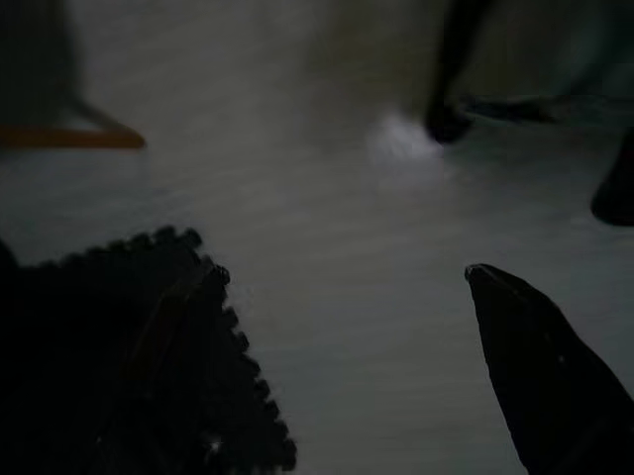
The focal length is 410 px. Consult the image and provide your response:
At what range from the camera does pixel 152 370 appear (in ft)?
0.227

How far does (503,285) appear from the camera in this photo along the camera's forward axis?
0.095 metres

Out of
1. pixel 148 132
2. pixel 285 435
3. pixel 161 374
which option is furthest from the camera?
pixel 285 435

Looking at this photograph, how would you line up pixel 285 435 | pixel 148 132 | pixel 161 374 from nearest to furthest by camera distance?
1. pixel 161 374
2. pixel 148 132
3. pixel 285 435

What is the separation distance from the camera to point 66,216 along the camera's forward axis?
0.799m

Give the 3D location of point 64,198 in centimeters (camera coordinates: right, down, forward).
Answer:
(-50.0, -7.0, 78.8)

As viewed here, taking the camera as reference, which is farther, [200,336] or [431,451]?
[431,451]

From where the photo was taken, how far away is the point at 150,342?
2.94 inches

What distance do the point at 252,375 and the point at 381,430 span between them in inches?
11.29

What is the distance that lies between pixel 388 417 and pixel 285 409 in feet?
0.691

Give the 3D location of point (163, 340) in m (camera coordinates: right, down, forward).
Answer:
(-0.029, 0.020, 0.075)

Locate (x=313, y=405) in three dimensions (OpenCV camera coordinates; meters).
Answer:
(-0.014, 0.350, 0.825)

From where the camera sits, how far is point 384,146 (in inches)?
24.22

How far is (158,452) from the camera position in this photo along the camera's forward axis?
0.069 m

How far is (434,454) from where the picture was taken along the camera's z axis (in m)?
0.814

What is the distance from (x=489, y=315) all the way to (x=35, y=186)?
3.053ft

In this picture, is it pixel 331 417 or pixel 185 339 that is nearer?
pixel 185 339

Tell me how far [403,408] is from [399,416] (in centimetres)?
2.2

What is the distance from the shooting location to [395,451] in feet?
2.712

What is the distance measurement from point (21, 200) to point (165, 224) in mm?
329

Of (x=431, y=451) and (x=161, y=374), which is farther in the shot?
(x=431, y=451)

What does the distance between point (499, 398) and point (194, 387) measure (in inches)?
2.72

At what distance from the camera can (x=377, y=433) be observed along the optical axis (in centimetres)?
82.1
